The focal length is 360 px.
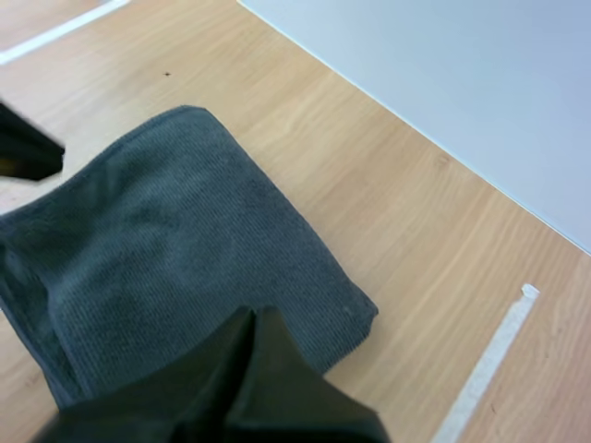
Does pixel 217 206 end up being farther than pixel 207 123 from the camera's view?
No

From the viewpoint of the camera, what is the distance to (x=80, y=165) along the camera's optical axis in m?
0.27

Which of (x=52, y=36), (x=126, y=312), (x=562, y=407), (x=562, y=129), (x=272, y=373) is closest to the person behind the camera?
(x=272, y=373)

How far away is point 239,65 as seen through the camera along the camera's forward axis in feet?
1.07

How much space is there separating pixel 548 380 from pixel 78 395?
29.2cm

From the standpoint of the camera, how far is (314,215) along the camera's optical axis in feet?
0.89

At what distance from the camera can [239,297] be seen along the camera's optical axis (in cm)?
22.1

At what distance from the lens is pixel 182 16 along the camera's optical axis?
347 millimetres

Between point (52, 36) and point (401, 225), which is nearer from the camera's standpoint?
point (401, 225)

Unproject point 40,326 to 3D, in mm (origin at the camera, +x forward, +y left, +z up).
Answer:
(209, 153, -60)

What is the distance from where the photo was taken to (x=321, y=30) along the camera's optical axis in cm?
33.2

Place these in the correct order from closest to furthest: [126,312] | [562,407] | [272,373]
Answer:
1. [272,373]
2. [126,312]
3. [562,407]

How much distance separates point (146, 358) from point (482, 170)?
28.8 centimetres

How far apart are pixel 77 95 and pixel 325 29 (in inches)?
8.87

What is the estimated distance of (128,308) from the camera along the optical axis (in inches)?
8.35

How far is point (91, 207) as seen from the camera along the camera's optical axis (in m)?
0.23

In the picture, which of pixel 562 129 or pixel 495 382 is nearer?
pixel 495 382

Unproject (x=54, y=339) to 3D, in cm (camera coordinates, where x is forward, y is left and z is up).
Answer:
(20.7, 14.3, -6.7)

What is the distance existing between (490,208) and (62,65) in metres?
0.38

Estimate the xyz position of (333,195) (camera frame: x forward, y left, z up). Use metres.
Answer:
(0.280, -0.027, 0.023)

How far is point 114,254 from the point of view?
224 millimetres

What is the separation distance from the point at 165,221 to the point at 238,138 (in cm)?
9.6

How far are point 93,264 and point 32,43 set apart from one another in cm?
23.4
